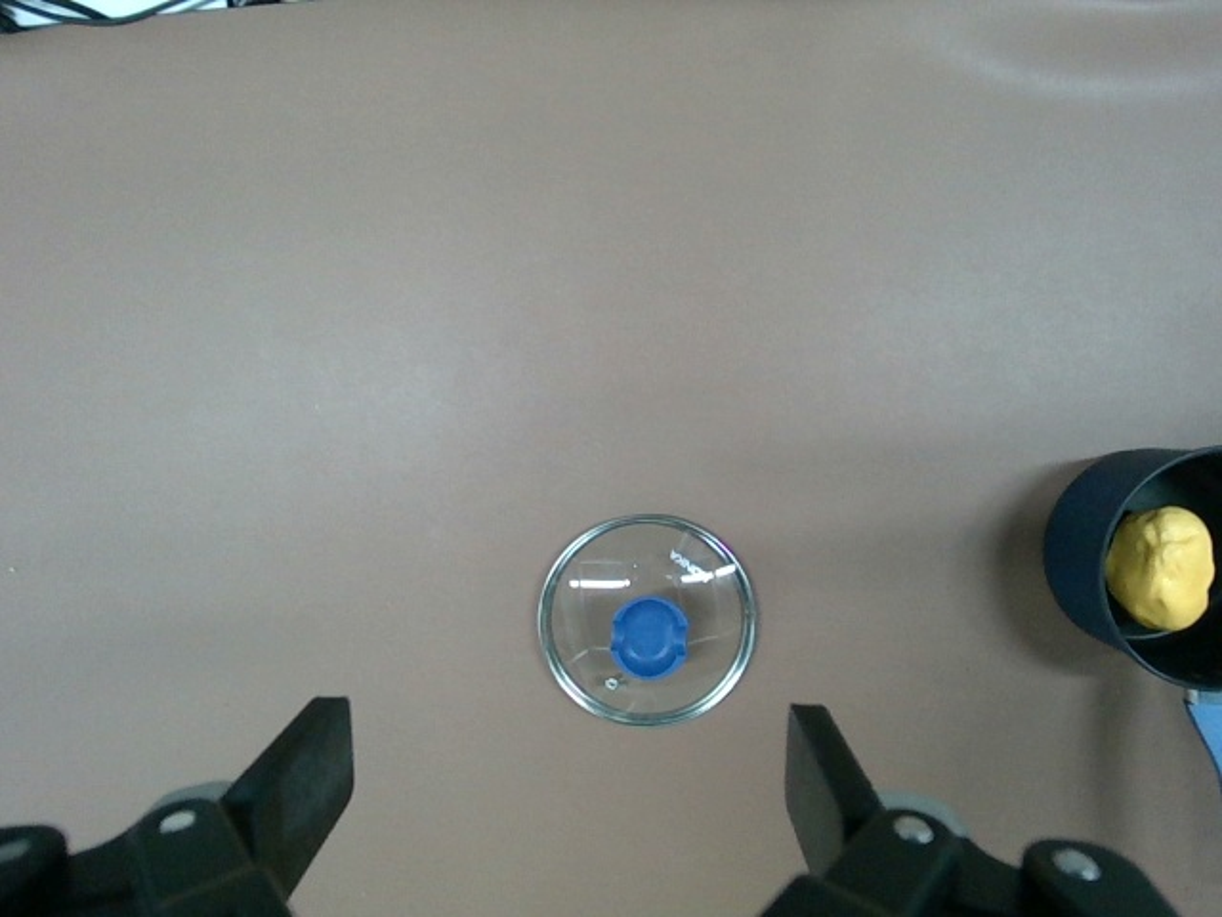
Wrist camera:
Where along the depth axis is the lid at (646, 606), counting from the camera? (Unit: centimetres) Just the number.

54.2

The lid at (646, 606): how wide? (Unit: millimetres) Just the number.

173

